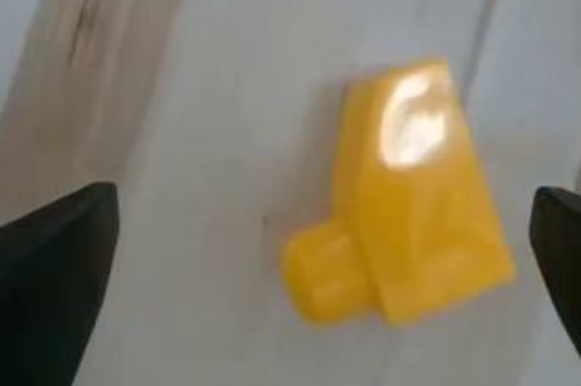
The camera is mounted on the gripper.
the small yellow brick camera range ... 15.8 centimeters
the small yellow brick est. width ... 5.6 centimeters
